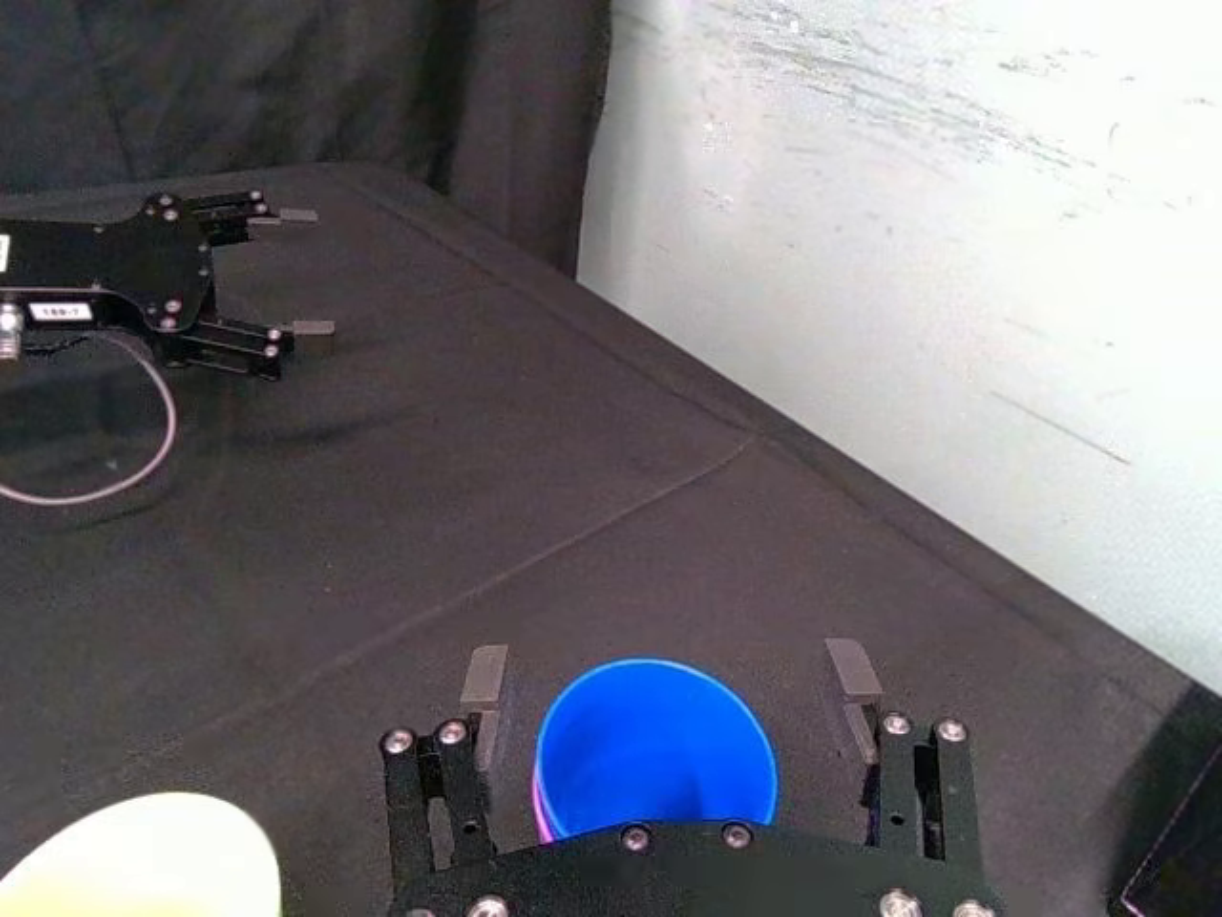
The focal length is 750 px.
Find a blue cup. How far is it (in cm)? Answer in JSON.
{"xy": [646, 740], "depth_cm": 23.9}
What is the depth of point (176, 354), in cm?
33.6
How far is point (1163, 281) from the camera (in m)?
0.53
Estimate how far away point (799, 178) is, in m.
0.74
